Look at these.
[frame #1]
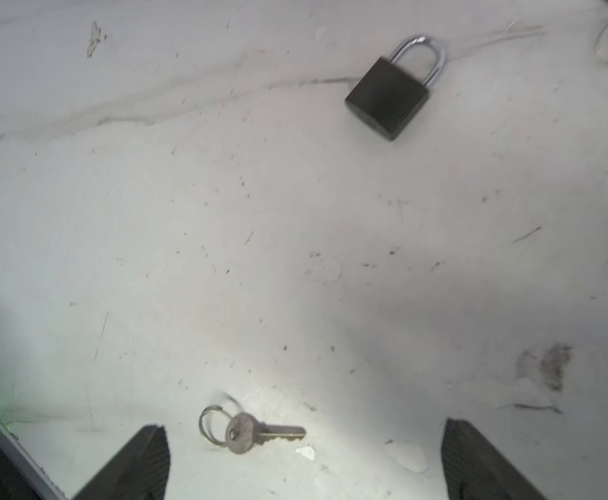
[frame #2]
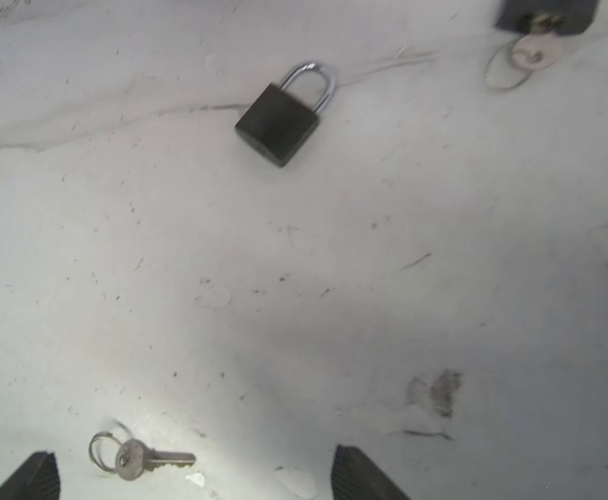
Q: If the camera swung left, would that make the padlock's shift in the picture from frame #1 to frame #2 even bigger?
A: no
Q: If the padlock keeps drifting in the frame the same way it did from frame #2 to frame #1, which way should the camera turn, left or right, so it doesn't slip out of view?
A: right
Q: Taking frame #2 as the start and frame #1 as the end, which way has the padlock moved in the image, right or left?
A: right
